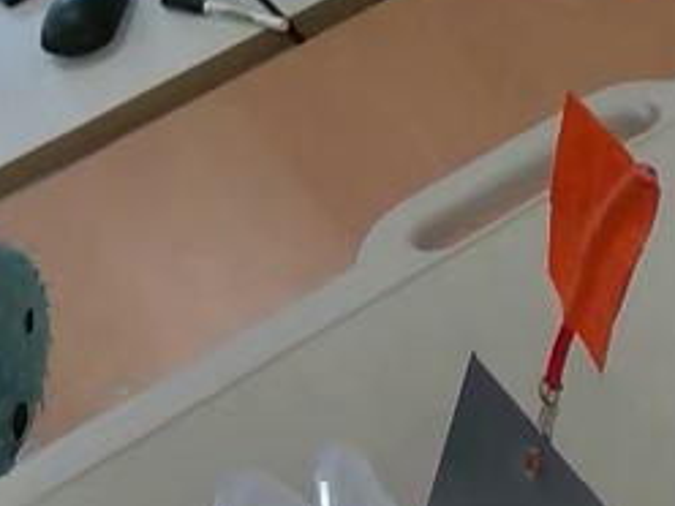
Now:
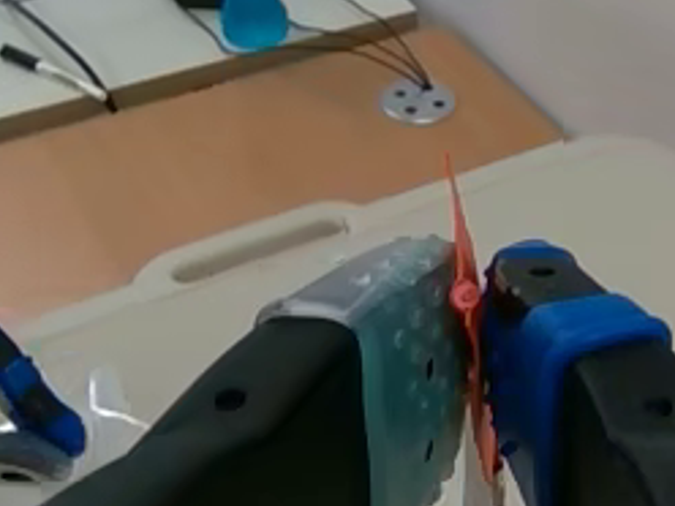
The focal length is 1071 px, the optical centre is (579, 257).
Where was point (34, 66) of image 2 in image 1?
[201, 8]
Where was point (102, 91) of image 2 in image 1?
[281, 19]
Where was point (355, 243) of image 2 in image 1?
[673, 134]
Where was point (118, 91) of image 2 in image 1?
[300, 16]
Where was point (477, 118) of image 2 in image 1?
out of view
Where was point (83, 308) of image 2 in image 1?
[290, 316]
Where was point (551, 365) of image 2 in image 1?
on the gripper
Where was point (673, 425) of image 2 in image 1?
on the gripper
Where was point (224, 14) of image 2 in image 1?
out of view
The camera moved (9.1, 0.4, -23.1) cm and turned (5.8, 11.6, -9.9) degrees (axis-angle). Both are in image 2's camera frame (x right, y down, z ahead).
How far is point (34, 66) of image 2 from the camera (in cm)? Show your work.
Same point in image 1: (201, 8)
Lens distortion: too large to triangulate
Estimated depth ~ 104.1 cm
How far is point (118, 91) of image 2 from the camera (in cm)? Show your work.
Same point in image 1: (300, 16)
Lens distortion: small
With the camera's turn undone = (300, 16) rotated by (-5.8, -11.6, 9.9) degrees = (102, 49)
Disparity in y = 49 - 91 = -42 px
Pixels from centre = 49 - 257 = -208 px
Depth = (focal length * move down - pixels from centre * move ahead) / disparity = (1071 * 0.4 - (-208) * (-23.1)) / (-42) = (428.4 - 4804.8) / (-42) = -4376.4 / (-42) = 104.2 cm
